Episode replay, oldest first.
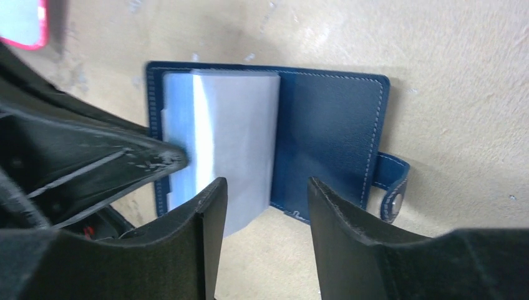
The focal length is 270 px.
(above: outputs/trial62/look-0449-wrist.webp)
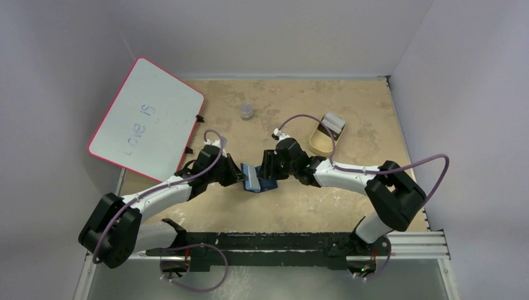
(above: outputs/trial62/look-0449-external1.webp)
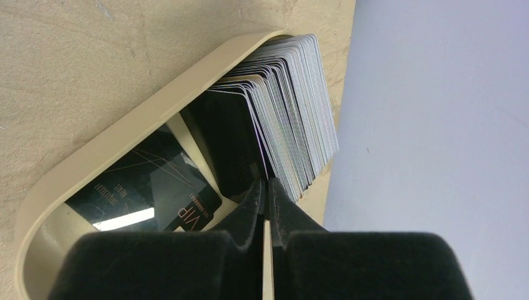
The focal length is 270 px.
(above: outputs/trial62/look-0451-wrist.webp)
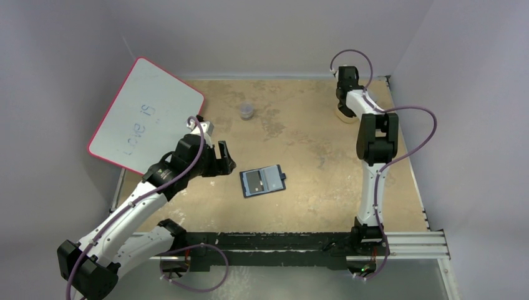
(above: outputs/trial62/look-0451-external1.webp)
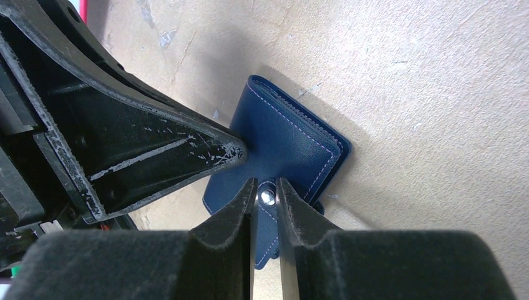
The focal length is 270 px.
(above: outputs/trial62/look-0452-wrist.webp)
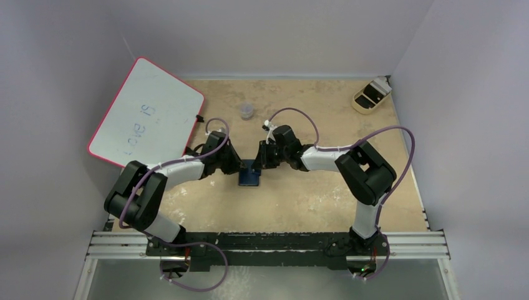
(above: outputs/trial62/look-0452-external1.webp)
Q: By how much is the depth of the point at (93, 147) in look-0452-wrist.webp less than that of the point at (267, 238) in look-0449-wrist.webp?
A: 9.5 cm
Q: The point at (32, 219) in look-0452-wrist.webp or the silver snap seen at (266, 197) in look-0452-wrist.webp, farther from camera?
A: The silver snap seen at (266, 197) in look-0452-wrist.webp
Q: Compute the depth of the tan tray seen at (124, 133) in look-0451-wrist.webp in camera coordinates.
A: 12.3 cm
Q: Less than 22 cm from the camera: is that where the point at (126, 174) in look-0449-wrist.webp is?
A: Yes
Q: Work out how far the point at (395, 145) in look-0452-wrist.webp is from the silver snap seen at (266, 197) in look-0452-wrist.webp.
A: 7.4 cm
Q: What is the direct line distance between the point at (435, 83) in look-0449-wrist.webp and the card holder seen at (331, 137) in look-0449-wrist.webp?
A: 6.1 cm
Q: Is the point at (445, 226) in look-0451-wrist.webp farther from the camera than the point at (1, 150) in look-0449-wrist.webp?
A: Yes
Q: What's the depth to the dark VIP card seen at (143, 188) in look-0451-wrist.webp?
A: 15.6 cm
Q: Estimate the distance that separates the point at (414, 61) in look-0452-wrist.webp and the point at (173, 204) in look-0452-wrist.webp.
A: 24.9 cm
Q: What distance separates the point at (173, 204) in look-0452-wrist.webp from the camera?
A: 28.0 cm
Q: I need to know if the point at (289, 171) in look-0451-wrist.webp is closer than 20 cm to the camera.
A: Yes
